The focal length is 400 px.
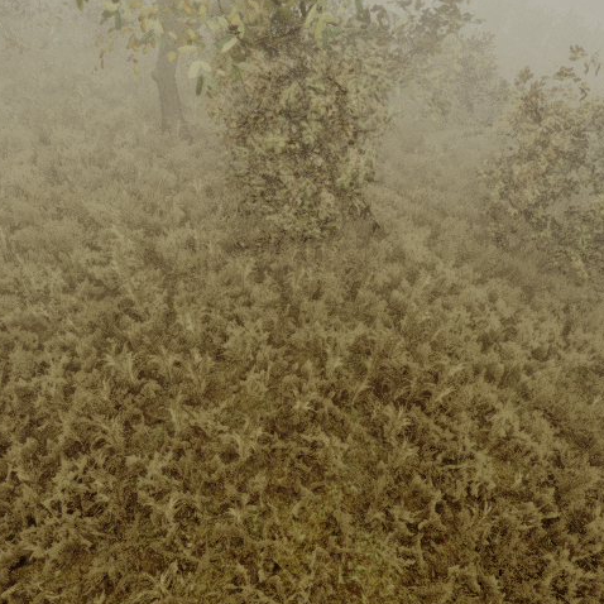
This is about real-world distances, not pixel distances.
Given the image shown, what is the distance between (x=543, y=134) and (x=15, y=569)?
8.86 metres

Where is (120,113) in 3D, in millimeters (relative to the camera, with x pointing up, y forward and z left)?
(4471, 9441, 4227)

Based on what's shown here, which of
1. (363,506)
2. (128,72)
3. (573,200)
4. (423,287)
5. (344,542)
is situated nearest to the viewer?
(344,542)

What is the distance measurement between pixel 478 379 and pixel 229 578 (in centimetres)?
405

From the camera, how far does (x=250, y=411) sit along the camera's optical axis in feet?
18.3

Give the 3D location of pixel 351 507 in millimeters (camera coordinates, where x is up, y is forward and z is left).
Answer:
(-2397, 4958, -611)

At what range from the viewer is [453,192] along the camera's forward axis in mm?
9308

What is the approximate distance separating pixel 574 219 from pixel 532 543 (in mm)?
5218

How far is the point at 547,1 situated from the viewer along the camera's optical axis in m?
32.6

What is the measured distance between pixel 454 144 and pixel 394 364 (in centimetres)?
807

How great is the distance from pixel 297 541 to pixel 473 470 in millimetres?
2303

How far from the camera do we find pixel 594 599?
4.47 m

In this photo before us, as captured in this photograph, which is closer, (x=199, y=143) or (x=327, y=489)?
(x=327, y=489)

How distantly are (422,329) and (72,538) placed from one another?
16.3 ft

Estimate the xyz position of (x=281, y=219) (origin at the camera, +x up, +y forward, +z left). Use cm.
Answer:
(129, 613, 30)

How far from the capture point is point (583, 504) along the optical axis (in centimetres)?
472

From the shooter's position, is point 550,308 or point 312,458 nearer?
point 312,458

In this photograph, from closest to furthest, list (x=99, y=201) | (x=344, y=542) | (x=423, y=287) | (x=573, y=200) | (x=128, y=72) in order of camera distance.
(x=344, y=542) < (x=423, y=287) < (x=99, y=201) < (x=573, y=200) < (x=128, y=72)

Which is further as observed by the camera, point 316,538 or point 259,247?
point 259,247

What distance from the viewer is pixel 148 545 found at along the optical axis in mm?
4555

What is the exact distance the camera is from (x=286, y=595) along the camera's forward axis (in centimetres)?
438

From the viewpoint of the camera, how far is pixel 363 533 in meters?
4.79

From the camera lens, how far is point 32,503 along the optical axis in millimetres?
4439
